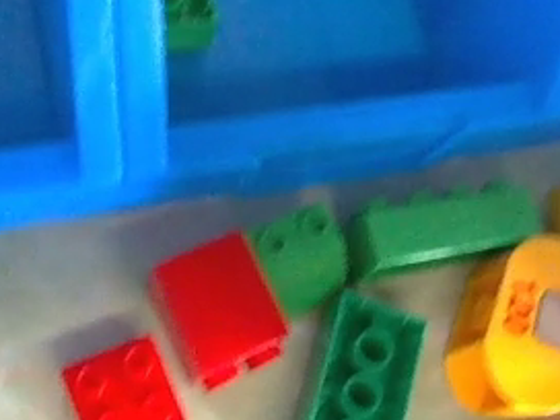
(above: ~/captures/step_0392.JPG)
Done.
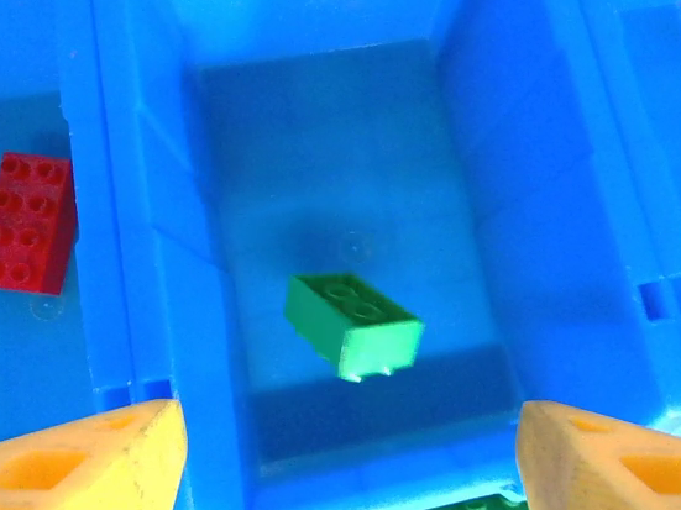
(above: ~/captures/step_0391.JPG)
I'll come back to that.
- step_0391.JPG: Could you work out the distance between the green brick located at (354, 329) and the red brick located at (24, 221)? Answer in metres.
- 0.164 m
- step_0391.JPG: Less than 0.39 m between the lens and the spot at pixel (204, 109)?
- yep
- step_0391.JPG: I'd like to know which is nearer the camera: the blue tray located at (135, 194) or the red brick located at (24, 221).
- the blue tray
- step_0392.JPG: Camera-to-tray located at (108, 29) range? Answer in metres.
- 0.203 m
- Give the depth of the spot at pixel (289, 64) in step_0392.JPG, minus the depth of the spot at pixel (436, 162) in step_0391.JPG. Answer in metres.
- 0.064 m
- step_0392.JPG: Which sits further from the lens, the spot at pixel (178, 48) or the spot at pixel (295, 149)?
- the spot at pixel (178, 48)
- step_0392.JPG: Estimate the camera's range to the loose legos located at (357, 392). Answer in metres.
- 0.271 m
